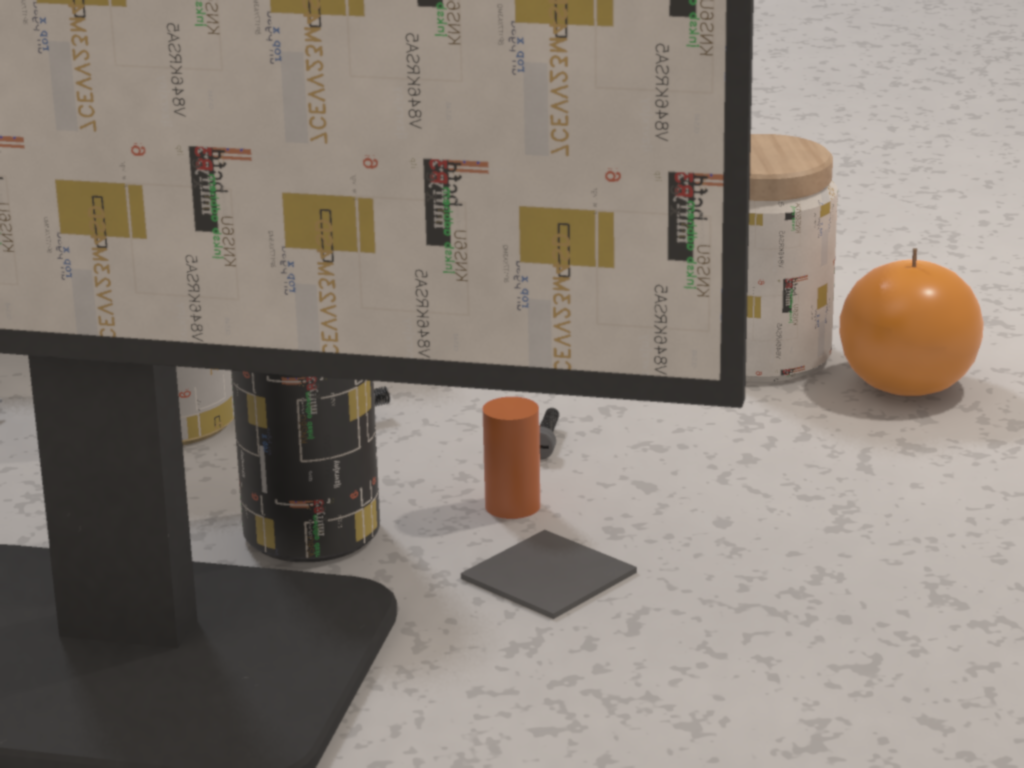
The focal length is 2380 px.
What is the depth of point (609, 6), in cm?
86.3
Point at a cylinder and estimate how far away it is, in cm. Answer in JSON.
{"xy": [511, 457], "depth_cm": 114.6}
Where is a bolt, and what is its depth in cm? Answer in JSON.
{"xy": [548, 432], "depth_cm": 121.6}
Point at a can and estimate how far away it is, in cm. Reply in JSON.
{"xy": [306, 464], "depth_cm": 109.7}
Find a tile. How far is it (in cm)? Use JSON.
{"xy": [548, 573], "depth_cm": 110.1}
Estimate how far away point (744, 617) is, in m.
1.066
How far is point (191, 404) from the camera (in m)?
1.233
